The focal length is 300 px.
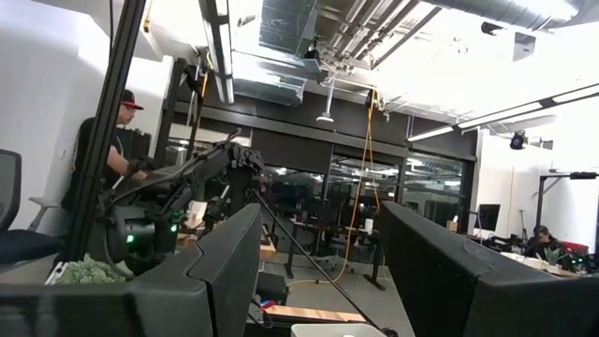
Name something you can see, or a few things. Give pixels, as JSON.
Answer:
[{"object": "person", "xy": [116, 162]}]

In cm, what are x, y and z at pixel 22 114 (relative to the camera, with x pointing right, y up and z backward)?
(-247.2, 46.1, -269.5)

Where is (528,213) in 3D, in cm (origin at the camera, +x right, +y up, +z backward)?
(298.0, -61.9, -388.6)

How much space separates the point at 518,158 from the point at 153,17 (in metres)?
5.106

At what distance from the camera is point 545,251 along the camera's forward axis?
3226 mm

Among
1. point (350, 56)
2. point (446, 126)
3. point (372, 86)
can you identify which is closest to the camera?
point (350, 56)

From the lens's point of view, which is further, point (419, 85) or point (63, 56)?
point (419, 85)

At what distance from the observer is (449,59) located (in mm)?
3464

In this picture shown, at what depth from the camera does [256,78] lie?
4.201m

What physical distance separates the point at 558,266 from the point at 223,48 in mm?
4007

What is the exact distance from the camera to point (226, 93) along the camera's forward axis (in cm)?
424.6

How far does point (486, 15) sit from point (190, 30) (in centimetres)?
300.9

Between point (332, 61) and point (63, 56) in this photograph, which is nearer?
point (63, 56)

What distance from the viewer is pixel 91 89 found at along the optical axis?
10.089ft

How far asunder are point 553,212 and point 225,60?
13.916 ft

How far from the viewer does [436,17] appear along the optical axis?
2.876m

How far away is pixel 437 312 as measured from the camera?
7.2 centimetres

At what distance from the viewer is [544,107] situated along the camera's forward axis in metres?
2.962
